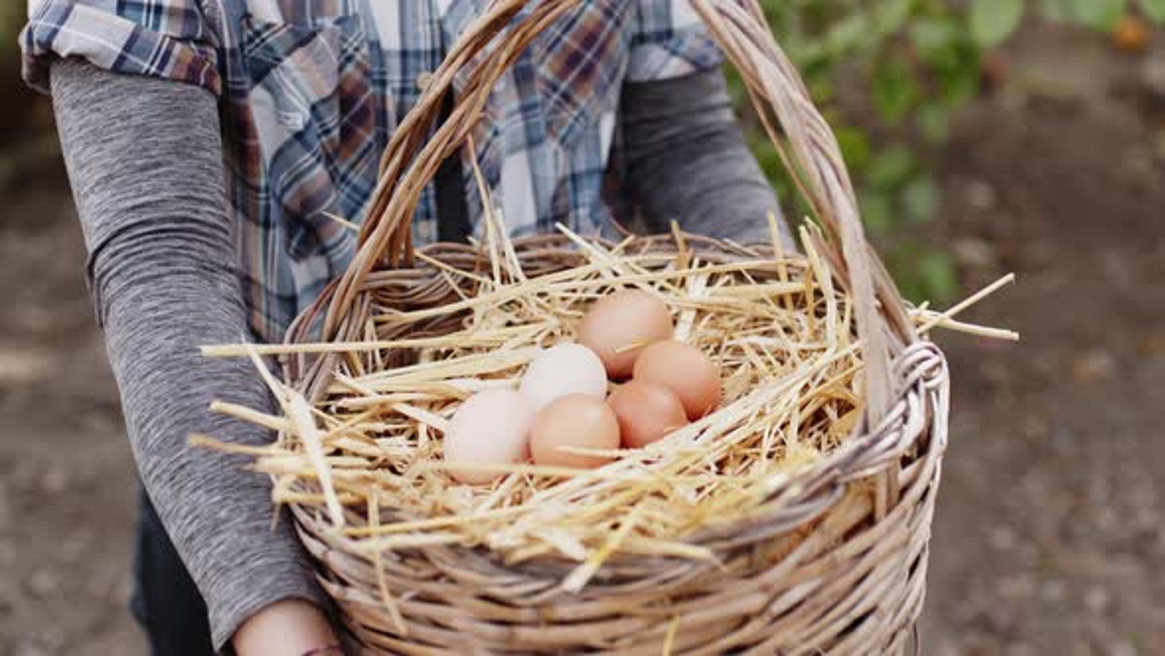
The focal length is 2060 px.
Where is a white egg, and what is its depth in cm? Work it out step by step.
Pixel: (488, 433)
Edges: (453, 477), (522, 396)
Apparent span = sqrt((522 - 453)**2 + (477 - 396)**2) = 106 px
True span ~ 5.6 cm
Distance from the camera = focal length * true span / apparent span = 2060 * 5.6 / 106 = 108.8 cm
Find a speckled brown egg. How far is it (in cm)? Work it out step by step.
Pixel: (624, 328)
Edges: (593, 350), (662, 299)
Apparent span = sqrt((662 - 593)**2 + (350 - 299)**2) = 86 px
True span ~ 4.9 cm
Distance from the camera = focal length * true span / apparent span = 2060 * 4.9 / 86 = 117.4 cm
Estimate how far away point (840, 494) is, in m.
0.953
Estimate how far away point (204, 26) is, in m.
1.109
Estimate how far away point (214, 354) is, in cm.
103.9
